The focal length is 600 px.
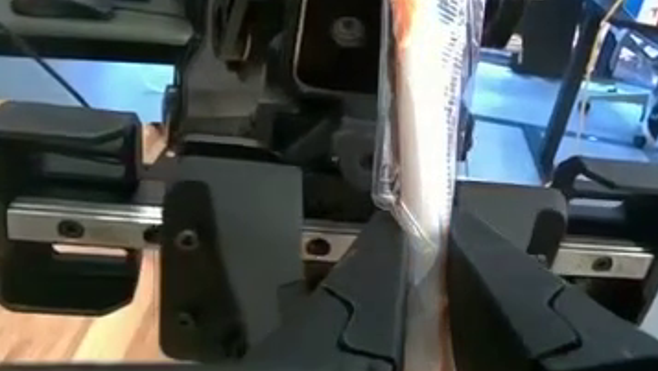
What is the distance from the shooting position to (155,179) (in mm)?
162

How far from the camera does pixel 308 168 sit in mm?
161

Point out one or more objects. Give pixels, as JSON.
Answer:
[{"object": "wrapped toothbrush", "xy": [415, 266]}, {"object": "clear wrapper", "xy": [421, 37]}]

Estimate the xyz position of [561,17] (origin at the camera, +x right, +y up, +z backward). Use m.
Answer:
(1.360, 0.979, -3.321)

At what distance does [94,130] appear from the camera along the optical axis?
14.4cm

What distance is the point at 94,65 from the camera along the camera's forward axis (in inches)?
33.83

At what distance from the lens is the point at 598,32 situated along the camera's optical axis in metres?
2.206

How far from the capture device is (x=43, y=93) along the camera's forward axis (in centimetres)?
79.0

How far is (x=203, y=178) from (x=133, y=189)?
3.5cm

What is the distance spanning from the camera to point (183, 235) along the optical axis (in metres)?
0.139

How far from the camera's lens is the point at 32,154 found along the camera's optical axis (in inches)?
5.91

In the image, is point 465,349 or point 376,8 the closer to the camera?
point 465,349

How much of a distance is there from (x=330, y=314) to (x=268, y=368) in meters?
0.032

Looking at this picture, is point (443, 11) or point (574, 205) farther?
point (574, 205)

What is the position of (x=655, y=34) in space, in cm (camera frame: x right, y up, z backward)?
(119.8, 55.2, -205.8)

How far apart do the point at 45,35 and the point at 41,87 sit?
0.068 metres

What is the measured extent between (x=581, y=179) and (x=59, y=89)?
0.787 m

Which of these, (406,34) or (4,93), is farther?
(4,93)
